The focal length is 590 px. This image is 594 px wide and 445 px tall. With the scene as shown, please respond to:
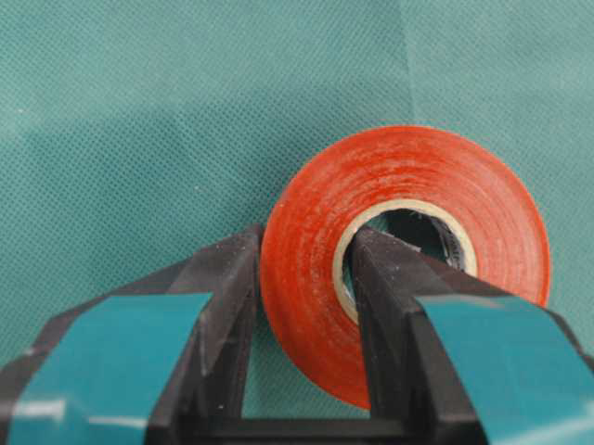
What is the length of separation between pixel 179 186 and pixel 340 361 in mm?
69

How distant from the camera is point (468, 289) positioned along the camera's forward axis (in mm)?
107

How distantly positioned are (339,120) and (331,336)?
0.06 metres

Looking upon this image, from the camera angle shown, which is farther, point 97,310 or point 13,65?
point 13,65

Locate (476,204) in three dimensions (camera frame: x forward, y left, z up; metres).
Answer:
(0.148, -0.045, 0.002)

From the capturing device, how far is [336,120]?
175 mm

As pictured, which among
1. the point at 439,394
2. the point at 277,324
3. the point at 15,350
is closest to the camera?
the point at 439,394

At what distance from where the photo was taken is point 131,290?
0.11m

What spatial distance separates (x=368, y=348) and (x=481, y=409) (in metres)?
0.07

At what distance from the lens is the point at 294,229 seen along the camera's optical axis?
146 millimetres

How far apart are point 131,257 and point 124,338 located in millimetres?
97

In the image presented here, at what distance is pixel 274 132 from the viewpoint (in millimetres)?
175

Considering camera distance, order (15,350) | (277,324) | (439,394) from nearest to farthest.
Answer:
(439,394) < (277,324) < (15,350)

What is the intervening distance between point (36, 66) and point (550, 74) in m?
0.15

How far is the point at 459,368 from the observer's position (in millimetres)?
76

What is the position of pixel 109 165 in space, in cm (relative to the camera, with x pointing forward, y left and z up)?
(17.5, 5.4, 1.4)

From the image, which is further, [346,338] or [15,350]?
[15,350]

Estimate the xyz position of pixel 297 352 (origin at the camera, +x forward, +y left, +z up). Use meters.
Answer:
(0.145, -0.001, -0.034)

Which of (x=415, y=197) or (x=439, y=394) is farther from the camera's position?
(x=415, y=197)

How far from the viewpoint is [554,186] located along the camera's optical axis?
0.574 feet

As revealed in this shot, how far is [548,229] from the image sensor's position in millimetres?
175

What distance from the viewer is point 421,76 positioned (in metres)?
0.17
